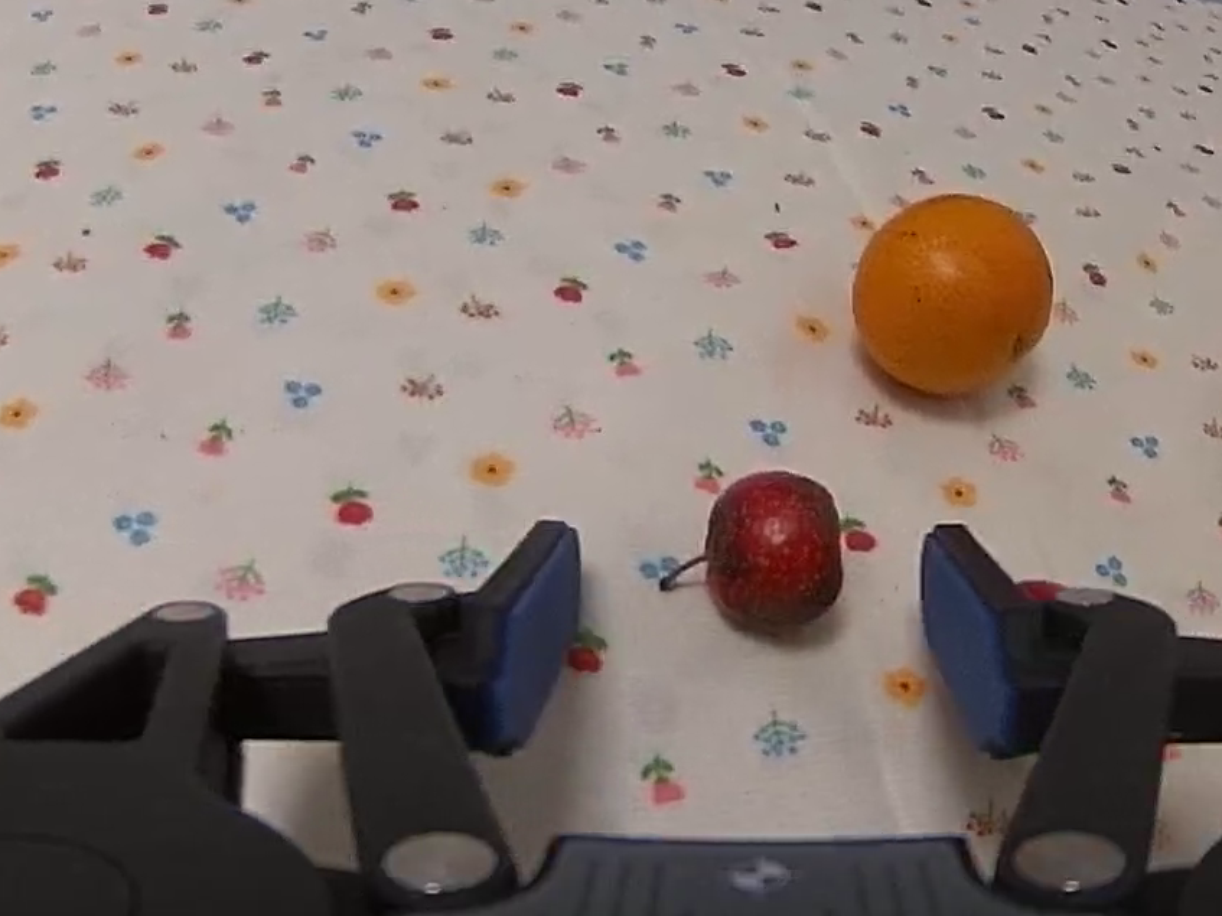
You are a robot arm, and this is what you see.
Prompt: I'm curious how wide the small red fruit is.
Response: approx. 22 mm

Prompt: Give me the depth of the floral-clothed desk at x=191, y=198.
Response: approx. 219 mm

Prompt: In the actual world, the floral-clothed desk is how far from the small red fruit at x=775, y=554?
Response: approx. 156 mm

